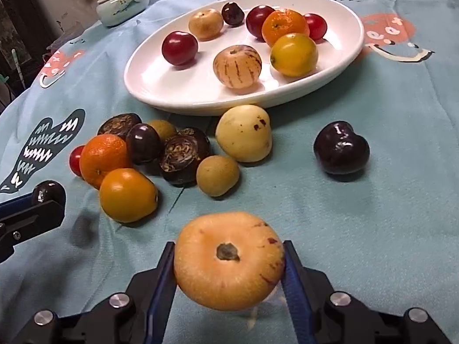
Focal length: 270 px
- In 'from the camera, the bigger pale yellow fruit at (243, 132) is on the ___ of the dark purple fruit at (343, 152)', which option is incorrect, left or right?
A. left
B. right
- B
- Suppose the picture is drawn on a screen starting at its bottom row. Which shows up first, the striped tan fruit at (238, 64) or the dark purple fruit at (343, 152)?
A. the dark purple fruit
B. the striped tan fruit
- A
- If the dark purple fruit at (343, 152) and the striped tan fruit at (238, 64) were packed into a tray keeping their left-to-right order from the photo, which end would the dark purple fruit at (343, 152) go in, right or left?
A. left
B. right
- B
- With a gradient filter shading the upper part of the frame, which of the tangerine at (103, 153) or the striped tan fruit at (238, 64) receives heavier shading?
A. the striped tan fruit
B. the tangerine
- A
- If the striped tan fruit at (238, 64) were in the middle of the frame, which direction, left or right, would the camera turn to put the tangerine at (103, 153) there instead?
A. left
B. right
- A
